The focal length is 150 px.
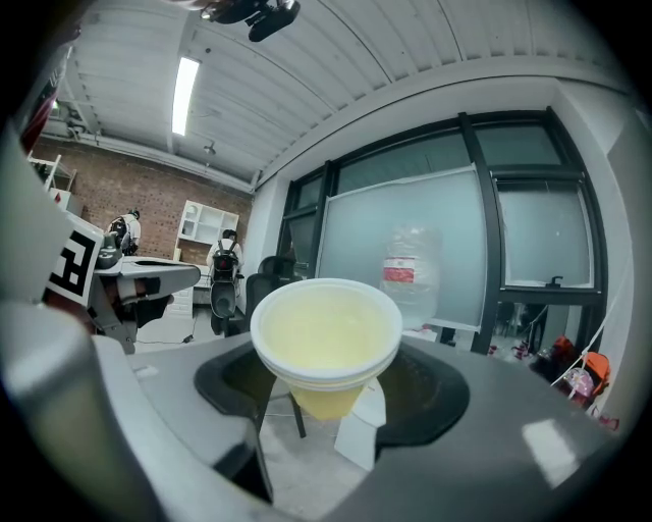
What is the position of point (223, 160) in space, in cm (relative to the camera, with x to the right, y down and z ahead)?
(-200.0, -184.5, 229.6)

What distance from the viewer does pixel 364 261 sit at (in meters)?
1.441

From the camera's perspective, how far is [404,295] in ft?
1.817

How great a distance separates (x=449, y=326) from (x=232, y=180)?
11.878 ft

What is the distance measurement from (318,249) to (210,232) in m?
2.148

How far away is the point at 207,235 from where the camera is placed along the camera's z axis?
235.9 centimetres

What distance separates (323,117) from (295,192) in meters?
1.354

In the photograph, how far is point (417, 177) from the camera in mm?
1169

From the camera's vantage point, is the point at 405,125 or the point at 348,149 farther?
the point at 348,149

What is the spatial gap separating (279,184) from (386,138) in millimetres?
1822

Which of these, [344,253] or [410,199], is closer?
[410,199]

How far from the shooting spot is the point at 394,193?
4.305 ft

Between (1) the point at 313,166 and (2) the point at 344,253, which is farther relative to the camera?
(1) the point at 313,166

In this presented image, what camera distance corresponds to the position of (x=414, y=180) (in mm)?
1187

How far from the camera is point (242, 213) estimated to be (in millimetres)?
2929

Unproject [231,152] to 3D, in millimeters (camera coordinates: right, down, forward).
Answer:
(-1688, -1830, 2101)

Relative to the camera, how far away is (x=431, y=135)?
112.0cm
